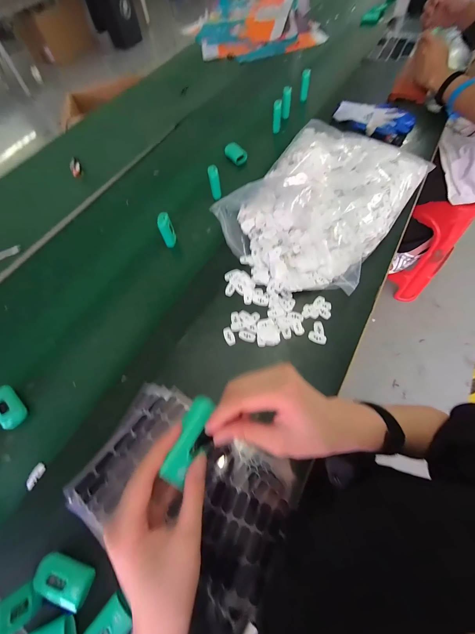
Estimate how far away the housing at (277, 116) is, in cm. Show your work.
Edges: (277, 99), (276, 134)
Actual span ~ 10.4 cm
Span in the image = sqrt((277 - 276)**2 + (134 - 99)**2) = 35 px
Focal length ~ 250 px
Depth = focal length * actual span / span in the image = 250 * 10.4 / 35 = 74.3 cm
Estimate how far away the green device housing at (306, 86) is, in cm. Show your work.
Edges: (307, 68), (303, 103)
Actual span ~ 11.3 cm
Span in the image = sqrt((307 - 303)**2 + (103 - 68)**2) = 35 px
Depth = focal length * actual span / span in the image = 250 * 11.3 / 35 = 80.7 cm
